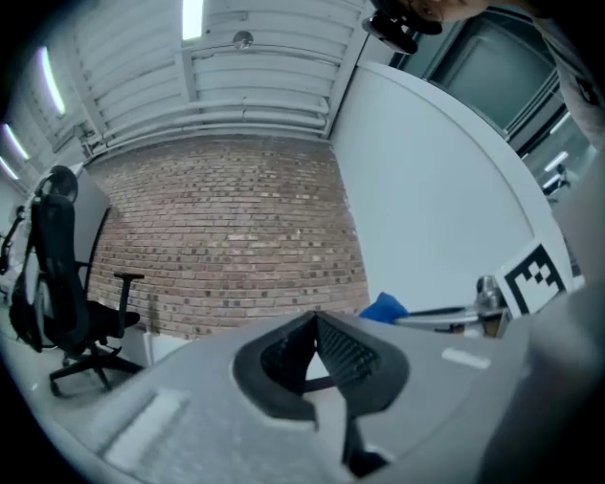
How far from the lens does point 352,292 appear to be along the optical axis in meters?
0.99

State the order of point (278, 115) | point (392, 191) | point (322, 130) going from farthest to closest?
point (322, 130), point (278, 115), point (392, 191)

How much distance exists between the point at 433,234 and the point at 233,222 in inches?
49.00

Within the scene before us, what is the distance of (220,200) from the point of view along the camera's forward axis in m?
1.06

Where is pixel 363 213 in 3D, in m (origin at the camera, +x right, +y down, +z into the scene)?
(0.503, -0.235, 1.122)

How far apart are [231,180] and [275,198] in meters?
0.45

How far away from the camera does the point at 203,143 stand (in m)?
1.27

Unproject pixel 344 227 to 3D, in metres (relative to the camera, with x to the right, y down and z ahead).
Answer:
(0.356, -0.127, 1.194)

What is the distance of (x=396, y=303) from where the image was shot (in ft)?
0.52

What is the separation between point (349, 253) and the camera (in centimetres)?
111.2

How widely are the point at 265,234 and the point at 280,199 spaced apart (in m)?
0.35

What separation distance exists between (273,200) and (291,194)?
0.17 meters

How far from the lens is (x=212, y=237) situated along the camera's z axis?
94.4 centimetres

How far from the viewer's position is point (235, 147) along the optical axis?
132.1cm

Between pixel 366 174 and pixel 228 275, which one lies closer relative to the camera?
pixel 228 275

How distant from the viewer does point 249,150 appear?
1.34m

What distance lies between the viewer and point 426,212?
57.4cm

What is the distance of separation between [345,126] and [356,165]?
0.60m

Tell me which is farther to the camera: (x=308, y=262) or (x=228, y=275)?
(x=308, y=262)

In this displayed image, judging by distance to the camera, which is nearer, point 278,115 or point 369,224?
point 369,224

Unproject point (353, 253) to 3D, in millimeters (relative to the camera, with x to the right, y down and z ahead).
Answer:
(412, 97, 1115)

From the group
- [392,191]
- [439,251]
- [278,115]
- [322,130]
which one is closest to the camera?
[439,251]

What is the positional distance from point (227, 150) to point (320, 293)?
164.5cm
